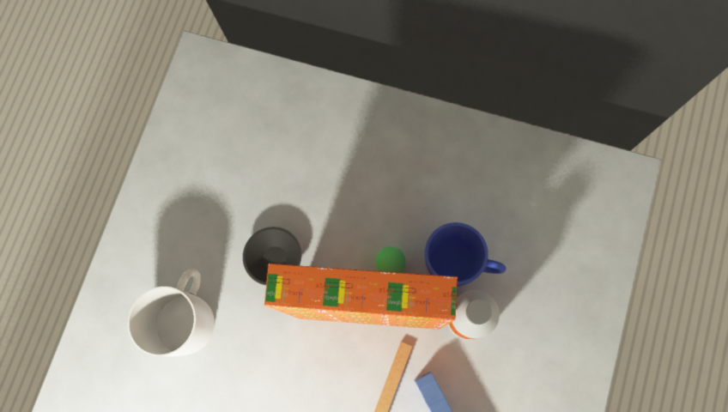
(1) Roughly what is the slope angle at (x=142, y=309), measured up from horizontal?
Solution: 90°
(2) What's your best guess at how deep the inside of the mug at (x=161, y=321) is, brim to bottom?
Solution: 0.09 metres
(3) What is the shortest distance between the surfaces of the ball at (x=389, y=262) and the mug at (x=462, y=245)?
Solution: 0.03 metres
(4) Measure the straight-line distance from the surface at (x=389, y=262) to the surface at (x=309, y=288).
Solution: 0.24 metres
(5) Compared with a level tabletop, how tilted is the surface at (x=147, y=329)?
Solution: 89°
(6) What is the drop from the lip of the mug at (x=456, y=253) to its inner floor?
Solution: 0.08 metres
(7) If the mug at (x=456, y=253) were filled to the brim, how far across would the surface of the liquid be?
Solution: 0.07 metres
